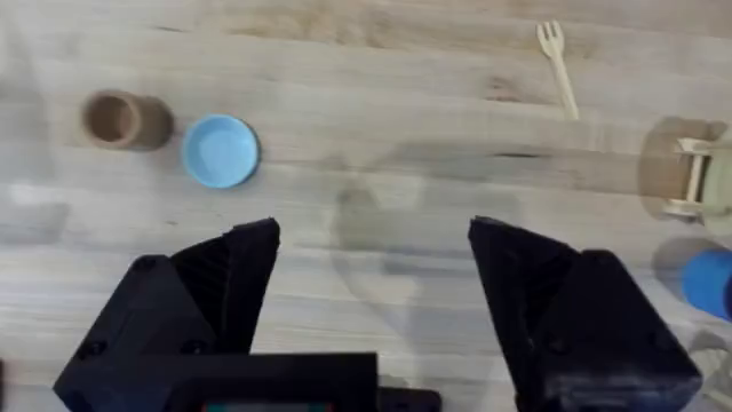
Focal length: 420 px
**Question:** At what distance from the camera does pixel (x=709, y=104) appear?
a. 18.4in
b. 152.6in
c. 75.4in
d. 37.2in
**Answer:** a. 18.4in

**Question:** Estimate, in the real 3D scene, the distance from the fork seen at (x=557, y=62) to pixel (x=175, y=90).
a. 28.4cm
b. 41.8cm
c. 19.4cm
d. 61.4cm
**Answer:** b. 41.8cm

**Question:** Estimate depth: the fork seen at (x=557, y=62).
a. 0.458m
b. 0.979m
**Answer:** a. 0.458m

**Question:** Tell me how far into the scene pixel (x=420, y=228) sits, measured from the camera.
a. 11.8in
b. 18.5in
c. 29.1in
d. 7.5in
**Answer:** b. 18.5in

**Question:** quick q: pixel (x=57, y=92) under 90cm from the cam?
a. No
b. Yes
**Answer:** b. Yes

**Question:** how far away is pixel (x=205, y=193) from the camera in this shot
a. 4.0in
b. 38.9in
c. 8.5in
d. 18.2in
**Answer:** d. 18.2in

